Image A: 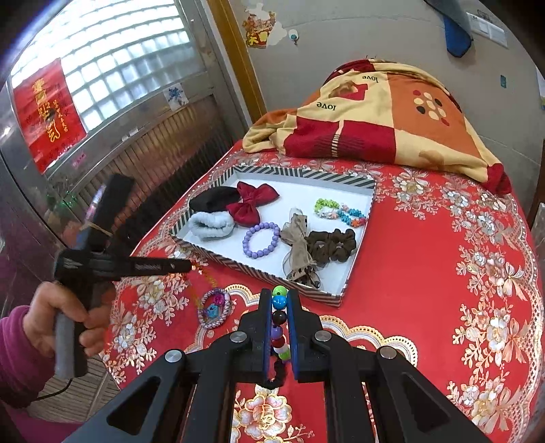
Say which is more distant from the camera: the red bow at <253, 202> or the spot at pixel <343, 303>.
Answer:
the red bow at <253, 202>
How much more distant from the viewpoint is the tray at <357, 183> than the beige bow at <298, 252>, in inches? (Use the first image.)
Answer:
~3.4 inches
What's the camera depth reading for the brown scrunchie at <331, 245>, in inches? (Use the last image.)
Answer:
~11.1 inches
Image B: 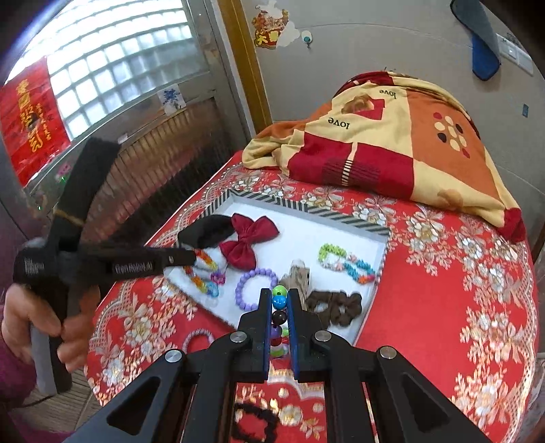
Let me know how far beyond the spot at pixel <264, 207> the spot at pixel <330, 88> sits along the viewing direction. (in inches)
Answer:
~6.9 inches
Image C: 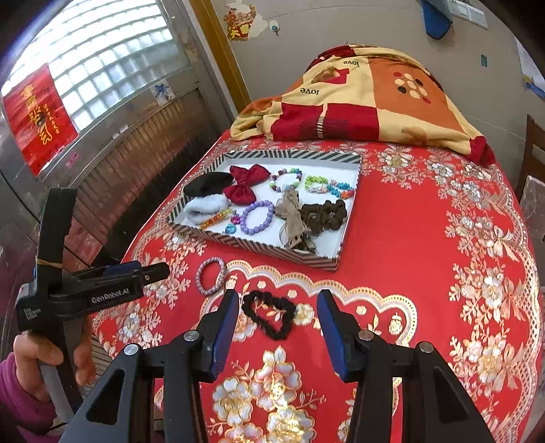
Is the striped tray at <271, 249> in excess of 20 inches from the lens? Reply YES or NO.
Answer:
NO
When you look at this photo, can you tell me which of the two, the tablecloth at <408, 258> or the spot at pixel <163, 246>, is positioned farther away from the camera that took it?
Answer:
the spot at pixel <163, 246>
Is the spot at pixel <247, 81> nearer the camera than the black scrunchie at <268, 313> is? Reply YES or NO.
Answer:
NO
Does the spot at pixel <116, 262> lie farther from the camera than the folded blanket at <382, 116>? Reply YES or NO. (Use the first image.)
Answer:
NO
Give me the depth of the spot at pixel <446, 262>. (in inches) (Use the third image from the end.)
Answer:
~9.1 inches
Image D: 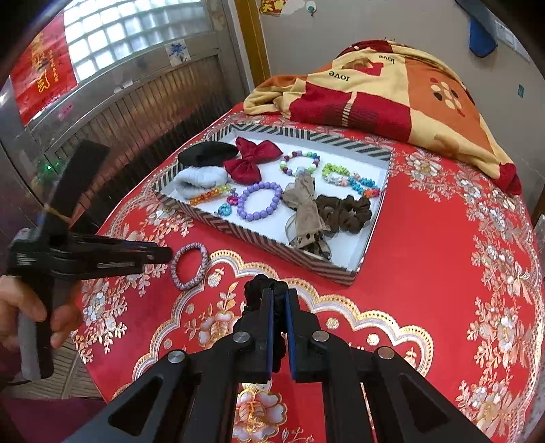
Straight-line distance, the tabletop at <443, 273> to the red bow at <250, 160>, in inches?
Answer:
~12.8 inches
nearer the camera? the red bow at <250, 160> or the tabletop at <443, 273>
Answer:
the tabletop
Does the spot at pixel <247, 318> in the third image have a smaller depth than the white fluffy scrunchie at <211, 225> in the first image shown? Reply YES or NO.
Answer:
YES
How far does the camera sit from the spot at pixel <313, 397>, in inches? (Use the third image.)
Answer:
~7.1 inches
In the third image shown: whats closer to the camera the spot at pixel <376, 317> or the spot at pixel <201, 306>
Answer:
the spot at pixel <376, 317>
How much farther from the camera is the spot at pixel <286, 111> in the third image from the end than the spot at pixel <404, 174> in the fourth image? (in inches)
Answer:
17.9 inches
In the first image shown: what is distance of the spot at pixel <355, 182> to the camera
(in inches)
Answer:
~13.8 inches
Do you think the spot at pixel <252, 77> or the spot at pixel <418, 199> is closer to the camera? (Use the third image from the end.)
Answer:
the spot at pixel <418, 199>
